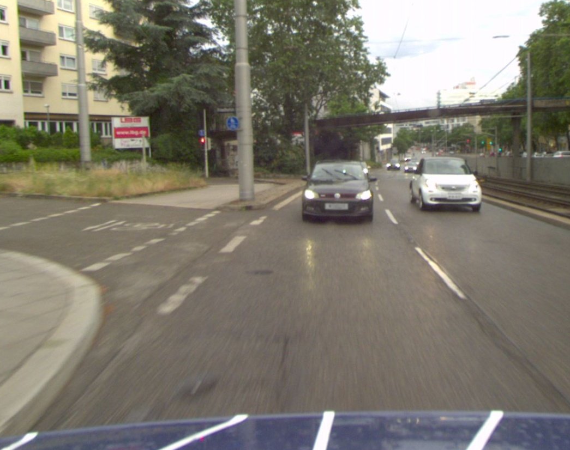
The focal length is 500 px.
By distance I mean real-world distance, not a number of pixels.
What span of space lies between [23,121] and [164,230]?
3711 centimetres

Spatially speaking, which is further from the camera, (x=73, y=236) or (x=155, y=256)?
(x=73, y=236)

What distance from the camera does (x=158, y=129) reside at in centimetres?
3769

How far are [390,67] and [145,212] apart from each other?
35.4 meters

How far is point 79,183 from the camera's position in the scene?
18.6m

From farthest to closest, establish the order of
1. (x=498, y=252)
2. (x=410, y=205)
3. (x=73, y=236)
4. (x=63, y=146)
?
(x=63, y=146) > (x=410, y=205) > (x=73, y=236) > (x=498, y=252)

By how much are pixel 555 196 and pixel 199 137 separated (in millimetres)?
27323

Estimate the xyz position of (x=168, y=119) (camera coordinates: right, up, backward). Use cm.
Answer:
(-844, 797, -3719)

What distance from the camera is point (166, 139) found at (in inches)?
1437

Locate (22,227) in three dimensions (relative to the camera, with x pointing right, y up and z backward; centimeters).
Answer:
(-624, 2, -1273)

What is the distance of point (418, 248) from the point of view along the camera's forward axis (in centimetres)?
887

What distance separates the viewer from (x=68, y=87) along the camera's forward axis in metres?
47.7

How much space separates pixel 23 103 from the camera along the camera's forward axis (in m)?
42.2

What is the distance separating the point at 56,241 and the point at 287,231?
4.70 meters

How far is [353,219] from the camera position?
12428 mm

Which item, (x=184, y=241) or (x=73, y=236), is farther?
(x=73, y=236)

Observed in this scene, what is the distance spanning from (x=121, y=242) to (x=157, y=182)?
37.8ft

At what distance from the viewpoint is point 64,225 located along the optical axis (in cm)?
1287

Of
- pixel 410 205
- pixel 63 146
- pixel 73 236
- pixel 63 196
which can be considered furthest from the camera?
pixel 63 146

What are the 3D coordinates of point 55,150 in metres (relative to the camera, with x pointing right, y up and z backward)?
(-15.35, 5.26, -34.90)

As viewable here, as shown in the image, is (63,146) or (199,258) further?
(63,146)

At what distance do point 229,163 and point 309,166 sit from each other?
40.7 feet

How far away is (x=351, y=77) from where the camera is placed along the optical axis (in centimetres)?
4457
